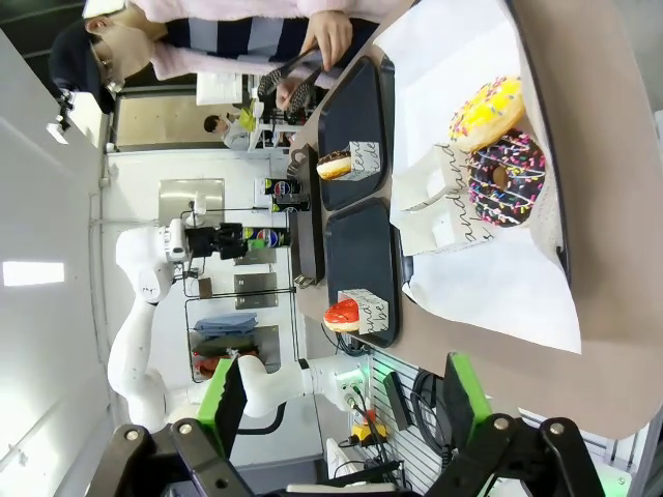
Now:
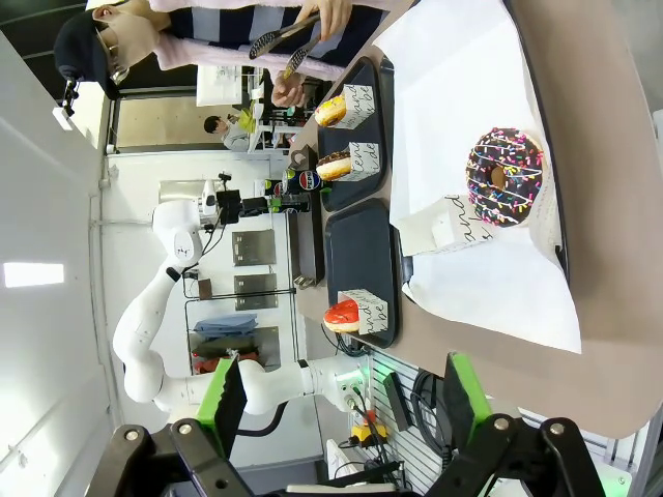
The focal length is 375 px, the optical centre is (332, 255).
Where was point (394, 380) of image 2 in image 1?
[394, 379]
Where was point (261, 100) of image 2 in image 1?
[261, 99]
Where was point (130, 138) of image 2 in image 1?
[129, 136]
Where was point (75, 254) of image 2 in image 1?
[75, 253]
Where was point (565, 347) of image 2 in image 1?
[564, 347]
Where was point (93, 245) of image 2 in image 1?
[93, 244]
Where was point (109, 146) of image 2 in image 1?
[109, 145]
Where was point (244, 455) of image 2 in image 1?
[245, 453]
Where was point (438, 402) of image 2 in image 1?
[438, 401]
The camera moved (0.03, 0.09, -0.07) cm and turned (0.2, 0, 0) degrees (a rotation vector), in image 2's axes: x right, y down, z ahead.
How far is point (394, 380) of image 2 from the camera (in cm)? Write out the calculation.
Same point in image 1: (394, 379)
Lens distortion: small
Corrected for the turn = (394, 379) rotated by (-0.2, 0, 0) degrees = (394, 380)
Parallax in x = 394 - 394 = 0 px, too small to triangulate
Estimated depth ≈ 93.2 cm
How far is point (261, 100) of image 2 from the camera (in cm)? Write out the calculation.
Same point in image 1: (261, 99)
Lens distortion: too large to triangulate
Estimated depth ≈ 258.1 cm
